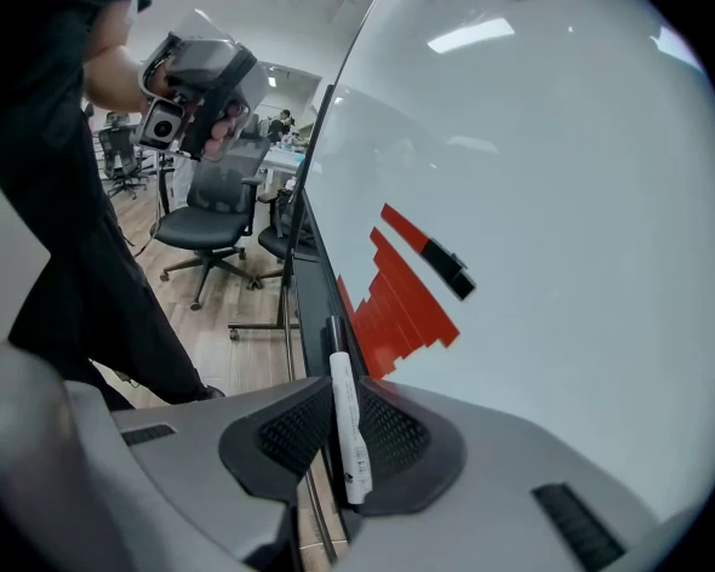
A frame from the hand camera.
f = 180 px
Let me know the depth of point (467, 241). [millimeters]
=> 76
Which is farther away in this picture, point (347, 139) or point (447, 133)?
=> point (347, 139)
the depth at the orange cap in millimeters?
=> No orange cap in view.
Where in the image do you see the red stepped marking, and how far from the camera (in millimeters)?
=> (399, 301), 115mm
